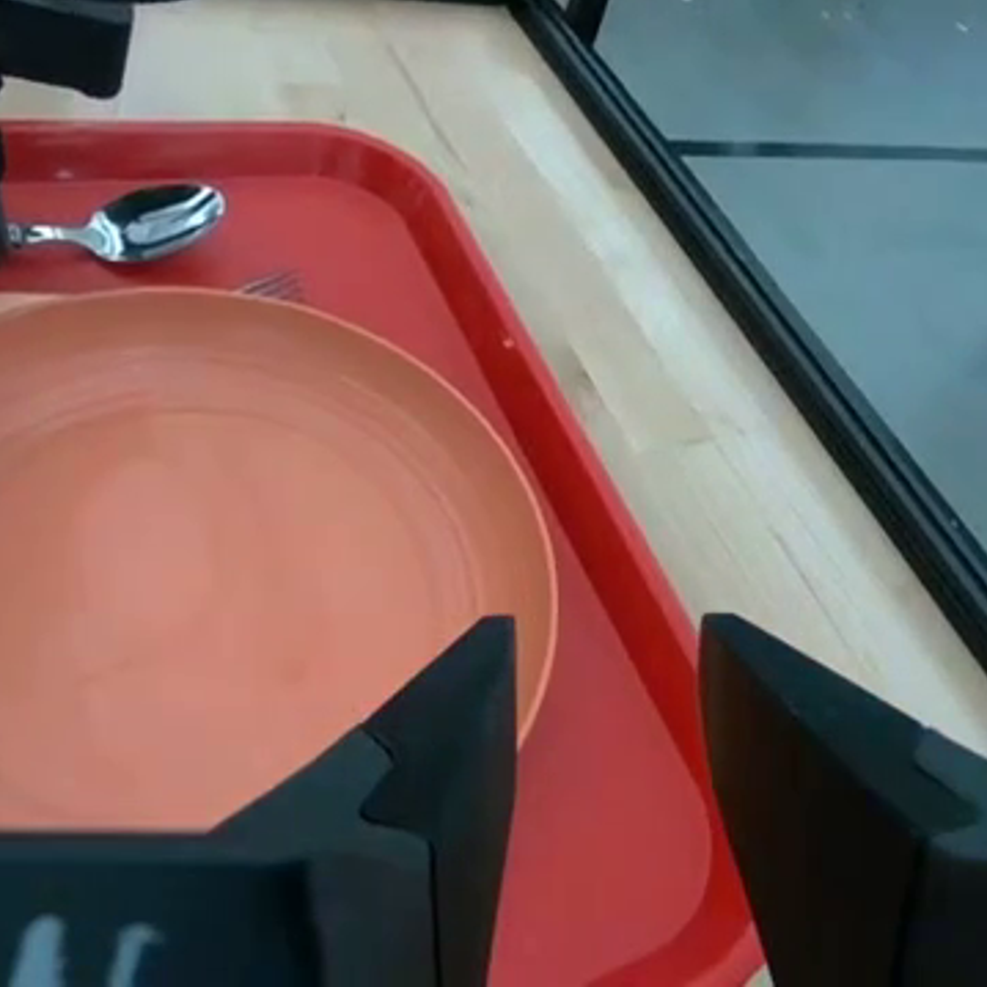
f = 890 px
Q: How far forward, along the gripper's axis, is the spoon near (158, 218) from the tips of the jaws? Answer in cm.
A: 31.4
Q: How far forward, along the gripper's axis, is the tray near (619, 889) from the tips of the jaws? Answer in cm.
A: 13.2
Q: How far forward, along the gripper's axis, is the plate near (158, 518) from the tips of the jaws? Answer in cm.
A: 20.1
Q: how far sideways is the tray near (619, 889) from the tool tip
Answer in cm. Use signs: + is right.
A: 2.3
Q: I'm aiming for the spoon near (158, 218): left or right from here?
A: left
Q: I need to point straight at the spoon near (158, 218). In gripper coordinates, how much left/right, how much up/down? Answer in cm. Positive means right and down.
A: [-17.1, -3.3]
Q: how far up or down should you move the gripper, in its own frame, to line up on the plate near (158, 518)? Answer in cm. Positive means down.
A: 6.5
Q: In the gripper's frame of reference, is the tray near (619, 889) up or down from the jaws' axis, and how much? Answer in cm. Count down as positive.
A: 16.9
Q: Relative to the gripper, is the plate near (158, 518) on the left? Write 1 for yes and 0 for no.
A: 1
